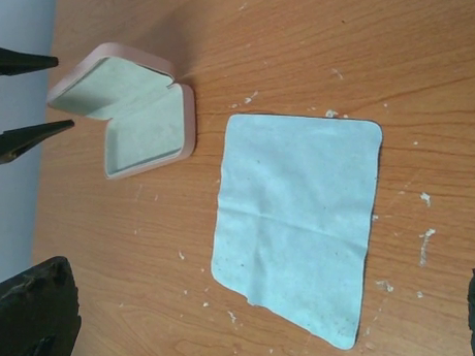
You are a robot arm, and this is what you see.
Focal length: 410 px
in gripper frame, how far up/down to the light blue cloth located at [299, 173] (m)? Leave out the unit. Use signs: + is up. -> -0.070
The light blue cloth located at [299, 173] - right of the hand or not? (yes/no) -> Yes
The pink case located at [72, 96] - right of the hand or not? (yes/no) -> No
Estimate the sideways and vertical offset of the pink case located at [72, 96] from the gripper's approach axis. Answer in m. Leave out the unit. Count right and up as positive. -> [-0.199, -0.073]
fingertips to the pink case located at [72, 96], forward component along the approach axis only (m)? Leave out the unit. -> 0.301
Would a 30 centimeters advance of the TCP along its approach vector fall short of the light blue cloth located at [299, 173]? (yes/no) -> No
